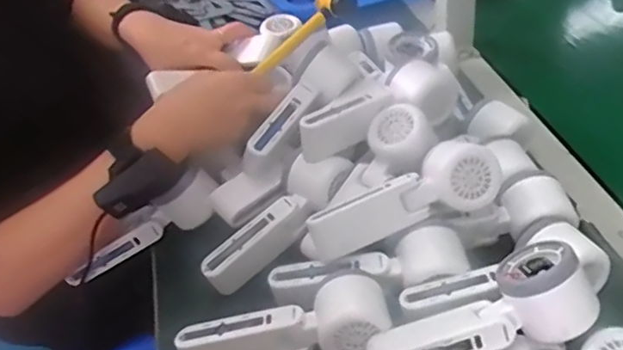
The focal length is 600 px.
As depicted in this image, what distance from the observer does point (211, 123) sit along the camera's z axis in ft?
1.807

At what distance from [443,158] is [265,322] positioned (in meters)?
0.197

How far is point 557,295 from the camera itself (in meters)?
0.424

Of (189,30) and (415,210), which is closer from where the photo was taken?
(415,210)

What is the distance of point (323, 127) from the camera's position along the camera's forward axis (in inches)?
21.19

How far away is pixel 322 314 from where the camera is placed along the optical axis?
1.531 feet

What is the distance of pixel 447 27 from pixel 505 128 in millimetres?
209

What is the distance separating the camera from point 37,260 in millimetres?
526

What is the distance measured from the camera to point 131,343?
887 mm

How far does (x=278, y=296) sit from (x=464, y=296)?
0.152 metres

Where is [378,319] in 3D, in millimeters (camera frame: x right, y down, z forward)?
(51, 109, 455)

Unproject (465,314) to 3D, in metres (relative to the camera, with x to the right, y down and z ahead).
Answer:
(0.114, 0.103, 0.442)

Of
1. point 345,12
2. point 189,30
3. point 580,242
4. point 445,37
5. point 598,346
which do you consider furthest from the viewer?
point 345,12

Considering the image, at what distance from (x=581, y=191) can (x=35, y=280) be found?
1.684 ft

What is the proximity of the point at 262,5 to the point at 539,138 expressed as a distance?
486mm

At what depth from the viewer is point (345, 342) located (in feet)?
1.498

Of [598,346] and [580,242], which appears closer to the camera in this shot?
[598,346]

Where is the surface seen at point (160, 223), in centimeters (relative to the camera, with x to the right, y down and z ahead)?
(-14.7, 4.7, 58.8)

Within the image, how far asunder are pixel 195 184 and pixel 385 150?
0.601 feet

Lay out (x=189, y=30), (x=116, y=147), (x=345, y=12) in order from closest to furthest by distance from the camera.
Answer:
(x=116, y=147) < (x=189, y=30) < (x=345, y=12)

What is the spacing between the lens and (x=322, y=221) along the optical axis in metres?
0.501

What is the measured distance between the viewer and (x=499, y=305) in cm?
43.5

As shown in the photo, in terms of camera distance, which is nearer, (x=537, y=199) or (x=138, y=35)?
(x=537, y=199)
